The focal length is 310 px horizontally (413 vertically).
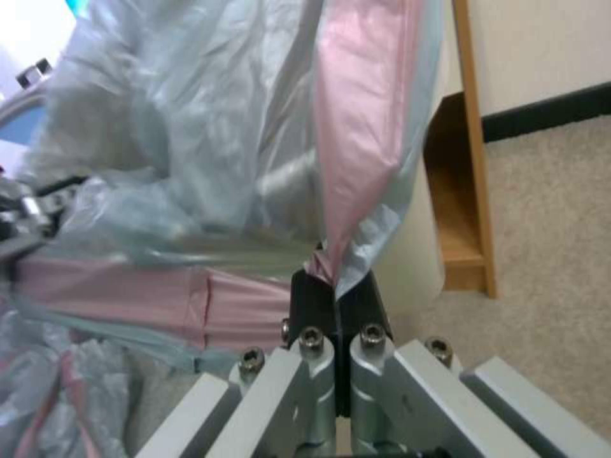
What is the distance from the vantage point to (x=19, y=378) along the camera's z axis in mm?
617

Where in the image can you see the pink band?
(356,158)

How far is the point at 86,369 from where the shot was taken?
644 mm

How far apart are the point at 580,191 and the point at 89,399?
98.6 cm

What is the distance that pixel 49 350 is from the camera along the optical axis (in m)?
0.685

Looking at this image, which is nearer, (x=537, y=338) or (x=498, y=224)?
(x=537, y=338)

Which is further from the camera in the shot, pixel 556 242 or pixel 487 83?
pixel 487 83

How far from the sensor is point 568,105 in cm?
62.1

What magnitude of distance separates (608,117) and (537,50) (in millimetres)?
177

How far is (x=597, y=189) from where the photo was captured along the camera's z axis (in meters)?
0.530

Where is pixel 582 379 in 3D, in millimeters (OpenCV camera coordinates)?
(354, 144, 390)

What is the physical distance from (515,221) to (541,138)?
7.55 inches

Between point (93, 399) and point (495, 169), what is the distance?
91.2 cm

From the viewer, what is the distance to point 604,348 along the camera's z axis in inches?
15.75

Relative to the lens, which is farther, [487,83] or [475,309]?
[487,83]

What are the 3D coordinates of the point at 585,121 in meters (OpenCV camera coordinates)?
(0.571, -0.166, 0.623)

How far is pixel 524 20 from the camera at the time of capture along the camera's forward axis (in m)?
0.569

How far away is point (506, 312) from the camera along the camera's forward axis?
1.575 ft
